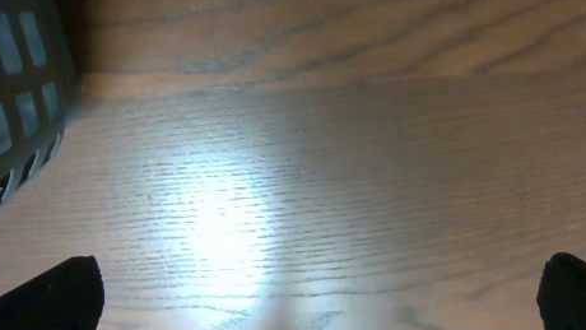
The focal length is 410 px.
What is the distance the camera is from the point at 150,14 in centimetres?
25.2

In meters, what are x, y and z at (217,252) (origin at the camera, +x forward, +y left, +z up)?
(0.317, 0.056, -0.065)

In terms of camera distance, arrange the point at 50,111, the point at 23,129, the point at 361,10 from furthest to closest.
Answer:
the point at 361,10 → the point at 50,111 → the point at 23,129

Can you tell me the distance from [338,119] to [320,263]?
0.373 feet

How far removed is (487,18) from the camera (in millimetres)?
241

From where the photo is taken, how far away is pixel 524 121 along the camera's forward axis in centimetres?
26.5

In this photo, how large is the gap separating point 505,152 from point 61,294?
10.68 inches

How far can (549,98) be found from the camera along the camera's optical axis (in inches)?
10.15

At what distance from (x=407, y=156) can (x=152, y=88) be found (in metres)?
0.174

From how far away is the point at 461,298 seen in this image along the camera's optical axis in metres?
0.323

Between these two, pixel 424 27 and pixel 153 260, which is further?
pixel 153 260

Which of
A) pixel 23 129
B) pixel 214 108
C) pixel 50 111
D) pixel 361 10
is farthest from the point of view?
pixel 214 108

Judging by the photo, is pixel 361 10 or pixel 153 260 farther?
pixel 153 260

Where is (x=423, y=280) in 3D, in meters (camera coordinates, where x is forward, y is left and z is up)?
(0.318, -0.101, -0.089)

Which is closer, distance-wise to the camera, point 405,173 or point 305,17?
point 305,17

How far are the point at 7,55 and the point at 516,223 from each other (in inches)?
12.71

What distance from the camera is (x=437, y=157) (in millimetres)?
278

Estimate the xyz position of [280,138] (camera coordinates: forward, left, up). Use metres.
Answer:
(0.279, 0.008, 0.018)

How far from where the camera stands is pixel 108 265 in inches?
12.82

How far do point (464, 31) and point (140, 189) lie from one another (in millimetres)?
241

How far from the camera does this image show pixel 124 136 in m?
0.284

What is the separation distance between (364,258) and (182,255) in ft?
0.447

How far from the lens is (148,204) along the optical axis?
0.304 m
